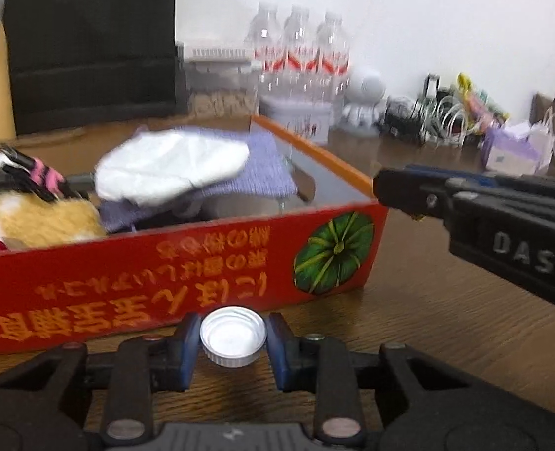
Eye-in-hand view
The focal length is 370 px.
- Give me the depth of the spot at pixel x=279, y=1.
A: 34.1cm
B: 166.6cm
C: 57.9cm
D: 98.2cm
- C
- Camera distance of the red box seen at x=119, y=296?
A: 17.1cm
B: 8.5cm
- A
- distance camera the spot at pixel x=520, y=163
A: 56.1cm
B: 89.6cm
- A
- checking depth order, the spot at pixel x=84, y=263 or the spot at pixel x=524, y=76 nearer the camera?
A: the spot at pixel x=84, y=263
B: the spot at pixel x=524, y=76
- A
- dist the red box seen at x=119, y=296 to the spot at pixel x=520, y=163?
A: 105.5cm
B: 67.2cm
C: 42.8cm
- B
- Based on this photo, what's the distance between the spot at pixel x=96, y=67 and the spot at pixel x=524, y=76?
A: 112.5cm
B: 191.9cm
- A
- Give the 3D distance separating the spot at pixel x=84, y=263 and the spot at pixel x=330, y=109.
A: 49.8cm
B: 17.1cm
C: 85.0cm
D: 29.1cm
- A
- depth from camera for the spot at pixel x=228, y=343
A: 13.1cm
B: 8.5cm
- A
